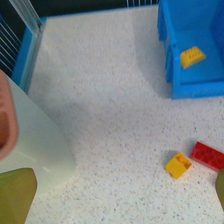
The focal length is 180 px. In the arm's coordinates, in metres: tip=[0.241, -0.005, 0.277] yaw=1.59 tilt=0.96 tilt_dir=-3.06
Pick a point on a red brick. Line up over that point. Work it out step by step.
Red brick: pixel (211, 156)
Where the gripper would land: (137, 198)
Offset right in the picture ≈ 0.134 m
Offset up in the picture ≈ 0.068 m
Picture right, in the arm's axes = (cos(yaw), sin(yaw)) = (cos(1.59), sin(1.59)) = (-0.019, 1.000)
Picture up, in the arm's axes = (-sin(yaw), cos(yaw)) = (-1.000, -0.019)
Move = offset right × picture right + offset up × picture up = 0.134 × (-0.019, 1.000) + 0.068 × (-1.000, -0.019) = (-0.071, 0.133) m
Goal = tip + move = (0.241, -0.005) + (-0.071, 0.133) = (0.170, 0.128) m
Length of the move = √((-0.071)² + 0.133²) = 0.151 m
Lined up already (within 0.02 m)? 0.151 ≥ 0.02, so no
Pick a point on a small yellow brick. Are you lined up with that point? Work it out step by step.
Small yellow brick: pixel (178, 165)
Where the gripper would land: (137, 198)
Offset right in the picture ≈ 0.074 m
Offset up in the picture ≈ 0.053 m
Picture right, in the arm's axes = (cos(yaw), sin(yaw)) = (cos(1.59), sin(1.59)) = (-0.019, 1.000)
Picture up, in the arm's axes = (-sin(yaw), cos(yaw)) = (-1.000, -0.019)
Move = offset right × picture right + offset up × picture up = 0.074 × (-0.019, 1.000) + 0.053 × (-1.000, -0.019) = (-0.054, 0.073) m
Goal = tip + move = (0.241, -0.005) + (-0.054, 0.073) = (0.187, 0.068) m
Length of the move = √((-0.054)² + 0.073²) = 0.091 m
Lined up (within 0.02 m)? 0.091 ≥ 0.02, so no
